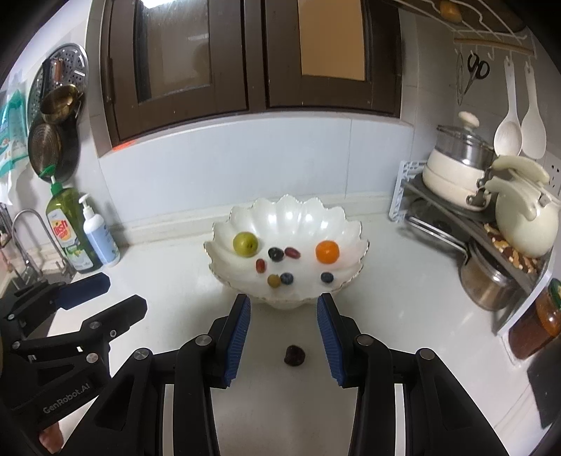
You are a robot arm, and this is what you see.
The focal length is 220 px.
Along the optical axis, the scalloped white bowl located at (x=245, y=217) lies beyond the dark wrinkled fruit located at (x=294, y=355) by 20.7 cm.
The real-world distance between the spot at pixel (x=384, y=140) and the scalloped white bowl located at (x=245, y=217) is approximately 37.5 cm.
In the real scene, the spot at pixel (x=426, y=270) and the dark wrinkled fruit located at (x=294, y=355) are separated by 31.9 cm, point to point.
